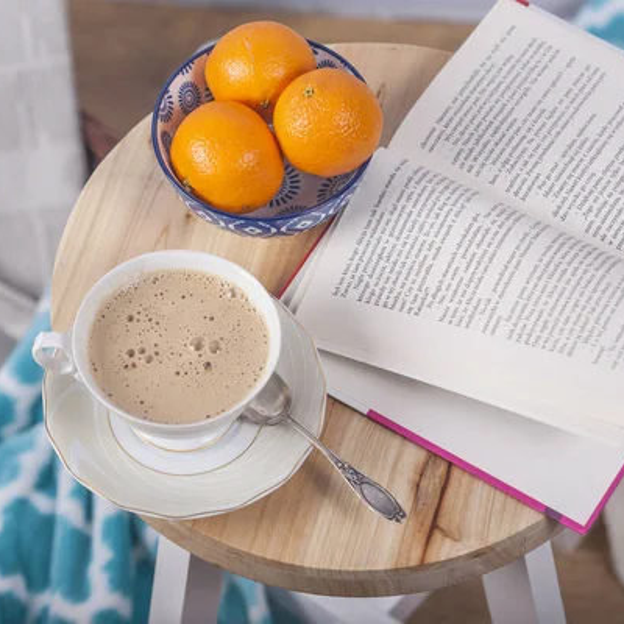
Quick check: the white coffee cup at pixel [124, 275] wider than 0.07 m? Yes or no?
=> Yes.
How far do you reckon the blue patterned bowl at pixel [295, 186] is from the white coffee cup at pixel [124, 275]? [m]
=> 0.136
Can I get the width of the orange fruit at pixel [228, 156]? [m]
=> 0.061
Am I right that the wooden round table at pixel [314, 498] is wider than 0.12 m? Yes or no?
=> Yes.
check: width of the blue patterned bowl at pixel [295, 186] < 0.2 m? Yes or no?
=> Yes.
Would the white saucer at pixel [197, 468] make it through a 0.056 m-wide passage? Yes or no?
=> No.
